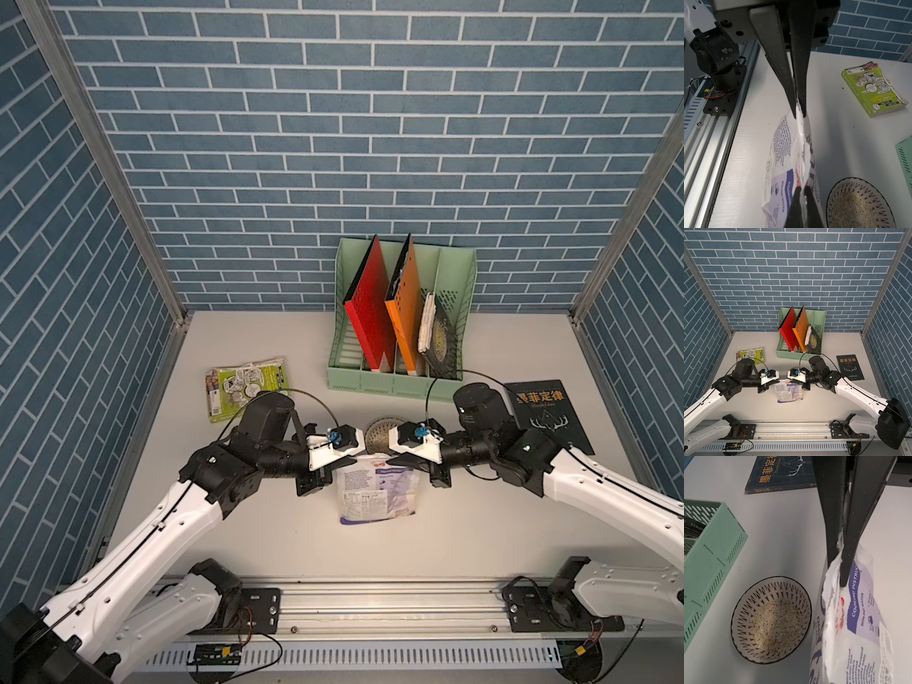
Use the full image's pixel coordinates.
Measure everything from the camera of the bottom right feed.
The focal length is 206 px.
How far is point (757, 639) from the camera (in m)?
0.292
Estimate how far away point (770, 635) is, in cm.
29.1
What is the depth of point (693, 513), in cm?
37.1
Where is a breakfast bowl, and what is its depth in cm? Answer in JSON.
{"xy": [742, 615], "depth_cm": 29.3}
